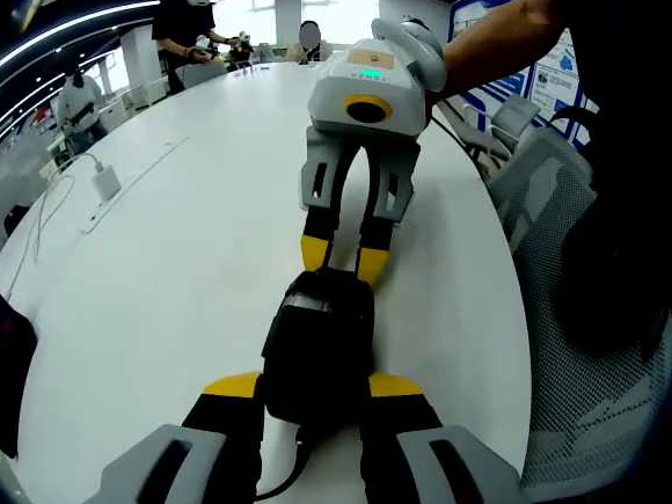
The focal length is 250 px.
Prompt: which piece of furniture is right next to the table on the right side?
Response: A grey mesh-backed chair is next to the table on the right.

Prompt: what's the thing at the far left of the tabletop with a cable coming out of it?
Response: It's a white plug-in power adapter with a white cable.

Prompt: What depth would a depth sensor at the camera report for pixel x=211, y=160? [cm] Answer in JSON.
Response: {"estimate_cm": 34.9}

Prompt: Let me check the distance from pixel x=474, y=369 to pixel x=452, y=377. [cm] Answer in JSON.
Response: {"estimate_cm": 2.5}

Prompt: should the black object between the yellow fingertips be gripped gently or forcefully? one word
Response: Gently

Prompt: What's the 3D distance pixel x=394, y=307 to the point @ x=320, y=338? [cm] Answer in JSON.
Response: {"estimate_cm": 12.4}

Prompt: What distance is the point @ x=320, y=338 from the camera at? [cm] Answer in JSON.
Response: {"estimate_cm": 9.3}

